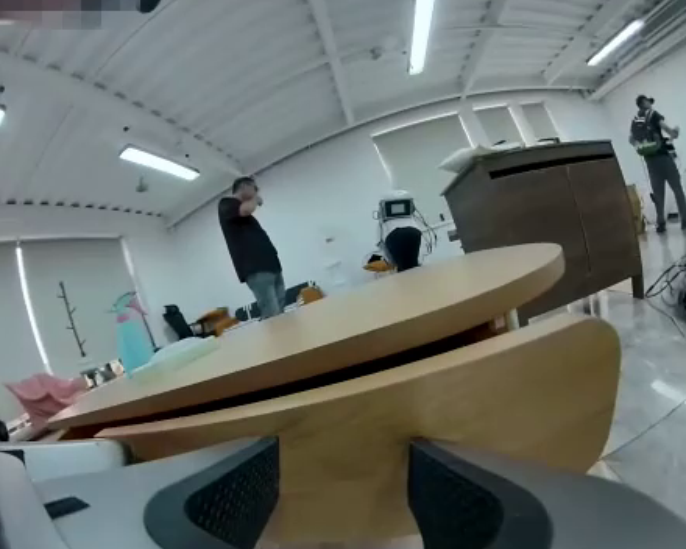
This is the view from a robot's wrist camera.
(1) depth of the surface at x=282, y=236
Solution: Depth: 3.62 meters.
(2) How far away from the viewer does the surface at x=181, y=292 sit?
Solution: I'd say 3.69 meters.
(3) Check whether the surface at x=537, y=198 lies at a greater depth than the surface at x=162, y=234.
Solution: no
